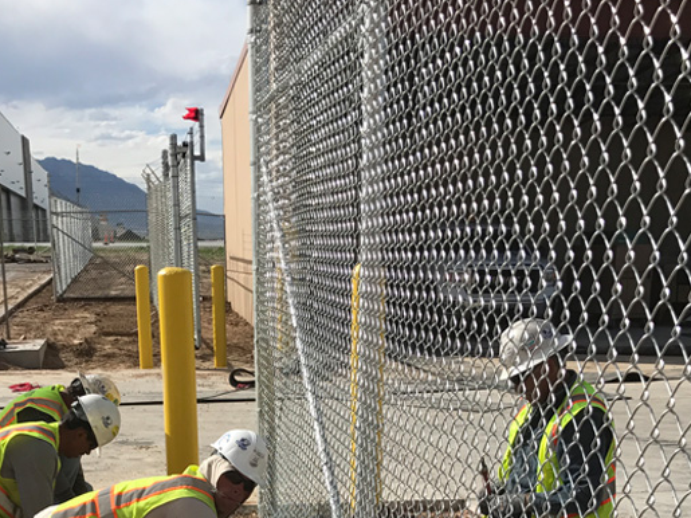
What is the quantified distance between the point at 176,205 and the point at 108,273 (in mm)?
16127

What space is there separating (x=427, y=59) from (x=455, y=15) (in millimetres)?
247

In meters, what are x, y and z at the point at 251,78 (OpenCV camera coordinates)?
(-0.54, -1.04, 4.77)

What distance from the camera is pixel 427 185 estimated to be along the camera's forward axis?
2.76 metres

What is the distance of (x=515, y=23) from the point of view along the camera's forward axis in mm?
2038

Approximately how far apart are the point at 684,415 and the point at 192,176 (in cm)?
658

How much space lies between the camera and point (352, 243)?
3310 millimetres

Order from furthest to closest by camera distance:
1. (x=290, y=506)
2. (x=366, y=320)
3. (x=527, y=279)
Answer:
(x=290, y=506), (x=366, y=320), (x=527, y=279)

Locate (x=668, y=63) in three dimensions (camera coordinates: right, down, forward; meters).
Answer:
(3.67, -2.22, 9.80)

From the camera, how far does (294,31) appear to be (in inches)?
159

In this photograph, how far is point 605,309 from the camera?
1623 mm

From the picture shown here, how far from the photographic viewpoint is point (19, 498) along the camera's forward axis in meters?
3.99

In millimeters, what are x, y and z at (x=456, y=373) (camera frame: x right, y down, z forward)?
(360, 373, 2687)

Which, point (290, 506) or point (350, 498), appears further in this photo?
point (290, 506)

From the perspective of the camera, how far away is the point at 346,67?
10.9 ft

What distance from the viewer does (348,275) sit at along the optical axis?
11.2 ft

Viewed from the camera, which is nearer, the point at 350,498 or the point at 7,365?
the point at 350,498

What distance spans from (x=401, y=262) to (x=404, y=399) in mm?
1074

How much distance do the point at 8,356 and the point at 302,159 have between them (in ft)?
25.8

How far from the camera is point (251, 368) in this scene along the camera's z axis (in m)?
9.91

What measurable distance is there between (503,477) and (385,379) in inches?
29.8

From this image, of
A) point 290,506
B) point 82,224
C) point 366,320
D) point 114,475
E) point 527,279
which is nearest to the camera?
point 527,279

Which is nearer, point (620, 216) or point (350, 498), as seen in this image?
point (620, 216)
